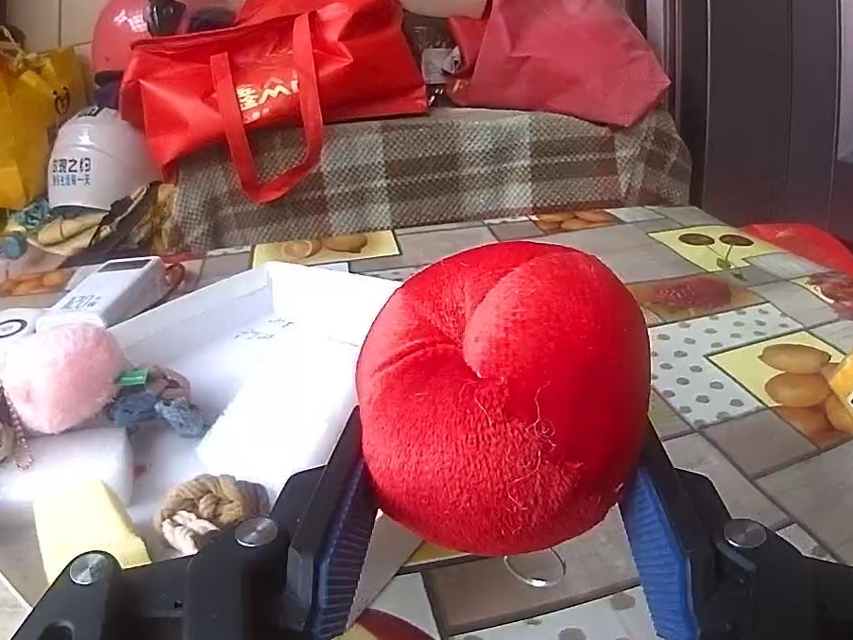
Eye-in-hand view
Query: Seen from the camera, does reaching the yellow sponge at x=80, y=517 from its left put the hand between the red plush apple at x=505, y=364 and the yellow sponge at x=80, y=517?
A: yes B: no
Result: B: no
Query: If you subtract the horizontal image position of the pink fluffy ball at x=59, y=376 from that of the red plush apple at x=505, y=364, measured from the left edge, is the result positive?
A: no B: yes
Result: B: yes
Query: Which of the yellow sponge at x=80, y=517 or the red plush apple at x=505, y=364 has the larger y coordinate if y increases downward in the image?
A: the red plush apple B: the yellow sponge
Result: B: the yellow sponge
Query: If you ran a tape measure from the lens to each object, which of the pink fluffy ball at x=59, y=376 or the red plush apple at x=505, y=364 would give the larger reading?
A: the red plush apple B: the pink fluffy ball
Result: B: the pink fluffy ball
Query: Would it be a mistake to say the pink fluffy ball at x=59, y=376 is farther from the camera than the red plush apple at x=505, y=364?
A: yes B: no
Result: B: no
